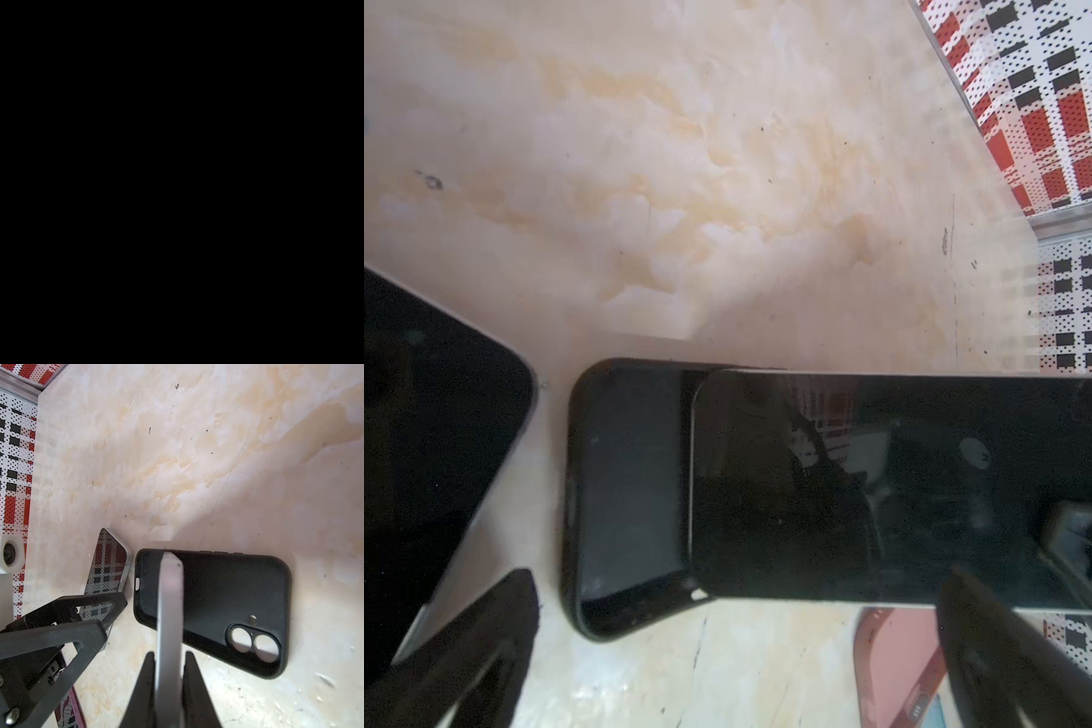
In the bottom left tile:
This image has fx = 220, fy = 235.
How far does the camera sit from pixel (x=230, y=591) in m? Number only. 0.162
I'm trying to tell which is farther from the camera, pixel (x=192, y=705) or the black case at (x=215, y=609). black case at (x=215, y=609)
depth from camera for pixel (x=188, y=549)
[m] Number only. 0.196
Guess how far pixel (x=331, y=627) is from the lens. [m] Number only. 0.133
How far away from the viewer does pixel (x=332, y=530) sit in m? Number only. 0.134
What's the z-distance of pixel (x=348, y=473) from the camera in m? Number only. 0.130
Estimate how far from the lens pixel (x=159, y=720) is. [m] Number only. 0.064
